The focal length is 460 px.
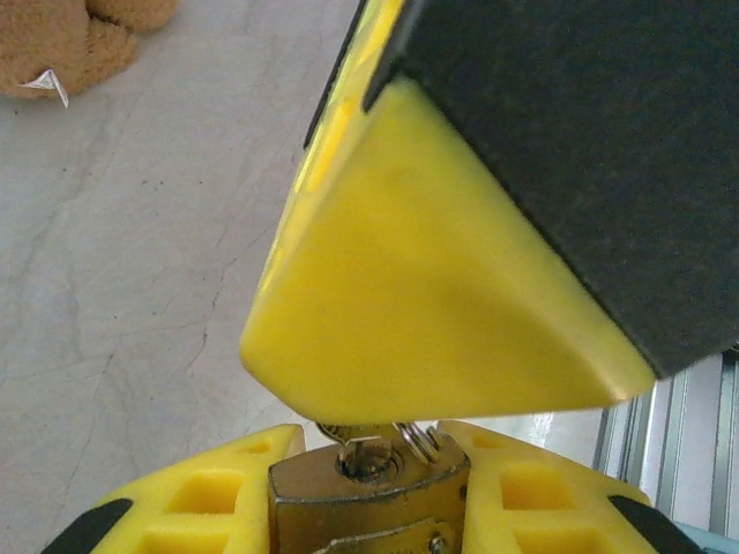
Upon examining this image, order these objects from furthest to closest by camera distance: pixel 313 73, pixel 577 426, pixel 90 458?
pixel 313 73, pixel 577 426, pixel 90 458

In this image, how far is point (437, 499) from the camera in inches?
2.60

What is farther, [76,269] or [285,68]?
[285,68]

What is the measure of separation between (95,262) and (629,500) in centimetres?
30.6

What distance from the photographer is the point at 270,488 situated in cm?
6.6

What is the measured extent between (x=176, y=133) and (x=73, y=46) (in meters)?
0.082

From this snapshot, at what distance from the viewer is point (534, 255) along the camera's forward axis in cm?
3.3

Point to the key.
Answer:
(360, 433)

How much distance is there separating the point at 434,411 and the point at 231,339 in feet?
0.790

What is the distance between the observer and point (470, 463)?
7.2 cm

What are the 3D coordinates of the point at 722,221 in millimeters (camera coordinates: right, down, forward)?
(28, -4, 35)

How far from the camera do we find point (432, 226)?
1.30 inches

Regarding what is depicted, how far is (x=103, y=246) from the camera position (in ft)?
0.948

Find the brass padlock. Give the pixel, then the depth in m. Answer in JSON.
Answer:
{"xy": [370, 514], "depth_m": 0.064}

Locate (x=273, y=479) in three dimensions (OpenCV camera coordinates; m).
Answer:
(-0.014, 0.030, 0.068)

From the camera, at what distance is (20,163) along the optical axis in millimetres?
309

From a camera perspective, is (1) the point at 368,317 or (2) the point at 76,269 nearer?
(1) the point at 368,317

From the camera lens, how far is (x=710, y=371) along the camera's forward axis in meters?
0.280
